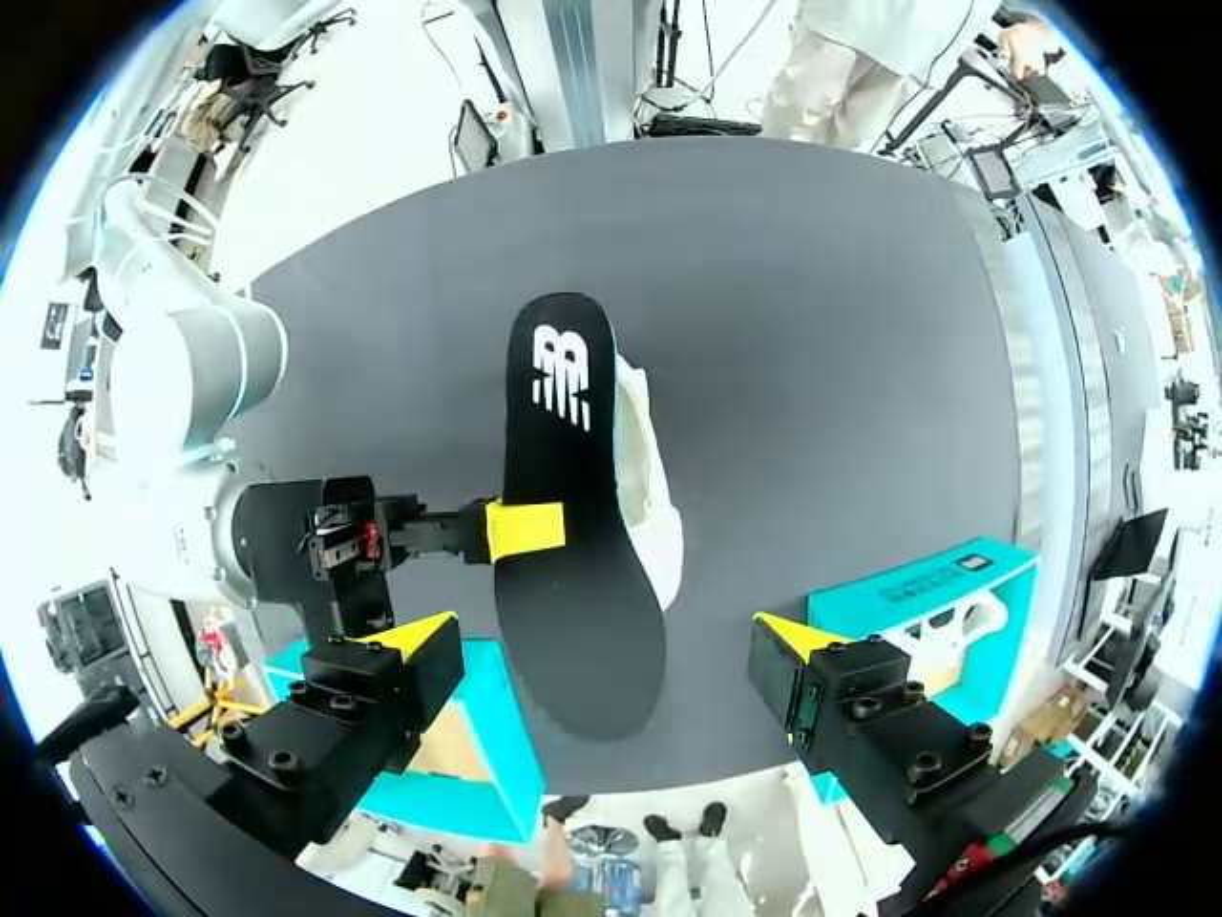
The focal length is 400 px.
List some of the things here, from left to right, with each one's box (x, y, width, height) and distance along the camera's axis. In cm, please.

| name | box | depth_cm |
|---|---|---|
| teal cardboard box | [265, 638, 279, 206] | 51.2 |
| black monitor | [453, 99, 45, 75] | 75.0 |
| white shoe | [617, 355, 67, 256] | 38.4 |

